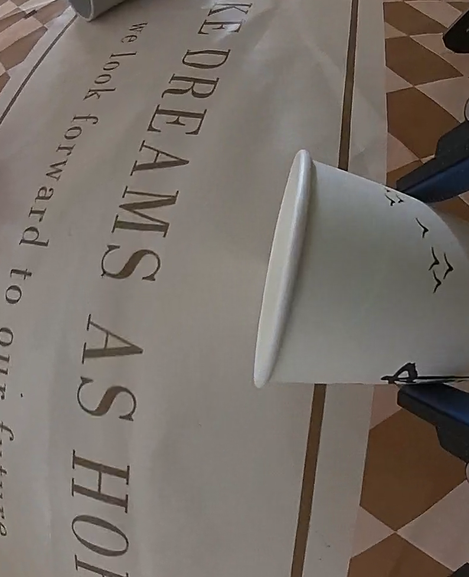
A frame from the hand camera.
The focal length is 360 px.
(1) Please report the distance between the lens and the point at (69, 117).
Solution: In camera coordinates, the point at (69, 117) has a depth of 189 millimeters.
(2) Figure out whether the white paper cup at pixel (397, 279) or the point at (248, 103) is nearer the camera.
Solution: Between the point at (248, 103) and the white paper cup at pixel (397, 279), the one that comes first in depth is the white paper cup at pixel (397, 279).
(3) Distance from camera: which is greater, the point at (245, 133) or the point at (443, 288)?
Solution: Between the point at (245, 133) and the point at (443, 288), the object deeper in the scene is the point at (245, 133).
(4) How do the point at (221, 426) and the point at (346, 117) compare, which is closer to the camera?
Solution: For the point at (221, 426) versus the point at (346, 117), closer to the camera is the point at (221, 426).
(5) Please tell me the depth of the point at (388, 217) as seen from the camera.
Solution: From the viewpoint of this photo, the point at (388, 217) is 80 millimeters away.
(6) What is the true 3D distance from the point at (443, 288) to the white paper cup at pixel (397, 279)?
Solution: The vector from the point at (443, 288) to the white paper cup at pixel (397, 279) has a length of 14 millimeters.
